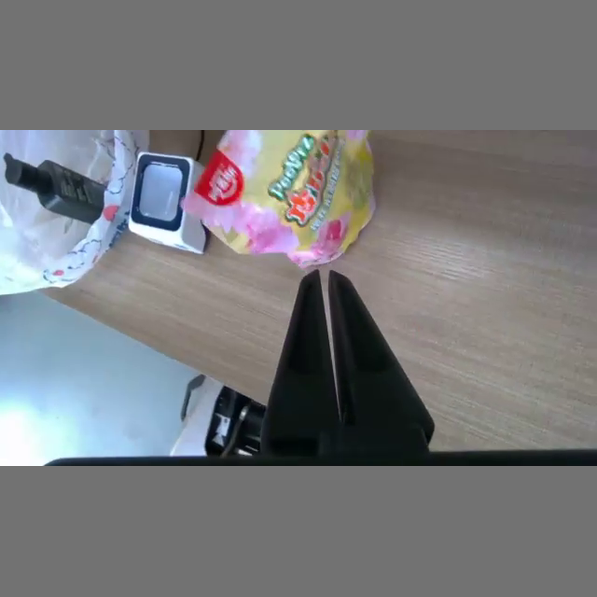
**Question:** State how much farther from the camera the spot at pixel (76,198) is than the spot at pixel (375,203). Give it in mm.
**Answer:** 59

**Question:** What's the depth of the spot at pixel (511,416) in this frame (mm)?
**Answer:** 308

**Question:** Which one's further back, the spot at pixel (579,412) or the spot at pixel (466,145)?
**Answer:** spot at pixel (466,145)

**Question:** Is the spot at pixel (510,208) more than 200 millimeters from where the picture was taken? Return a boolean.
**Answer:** True

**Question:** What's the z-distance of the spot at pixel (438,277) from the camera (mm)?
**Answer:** 334

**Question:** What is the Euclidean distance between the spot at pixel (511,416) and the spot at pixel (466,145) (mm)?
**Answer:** 293

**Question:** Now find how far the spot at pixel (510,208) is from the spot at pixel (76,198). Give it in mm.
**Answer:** 540

